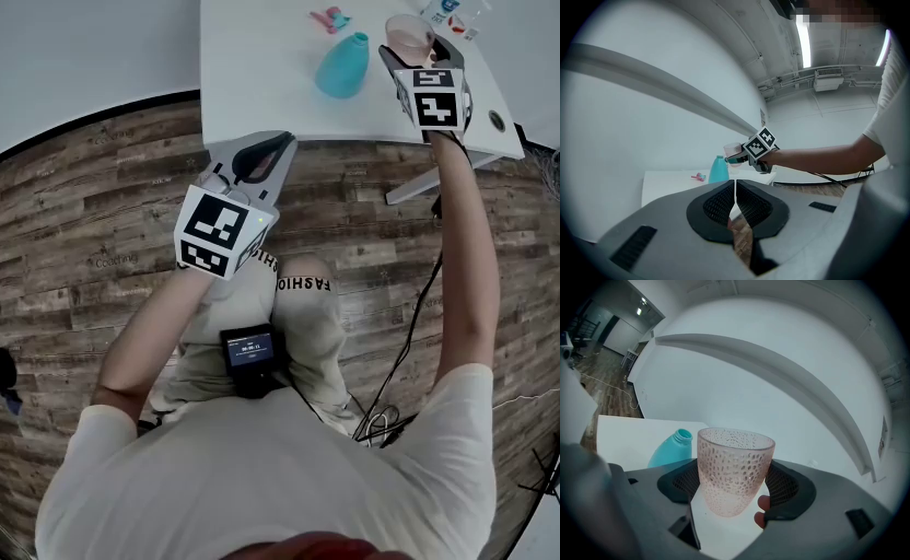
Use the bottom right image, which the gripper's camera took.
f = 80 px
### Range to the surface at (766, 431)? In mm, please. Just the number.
572

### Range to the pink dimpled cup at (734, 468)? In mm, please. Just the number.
55

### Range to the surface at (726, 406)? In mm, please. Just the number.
648

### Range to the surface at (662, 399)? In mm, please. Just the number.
861

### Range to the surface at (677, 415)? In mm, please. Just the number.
767

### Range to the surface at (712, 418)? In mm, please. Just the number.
669

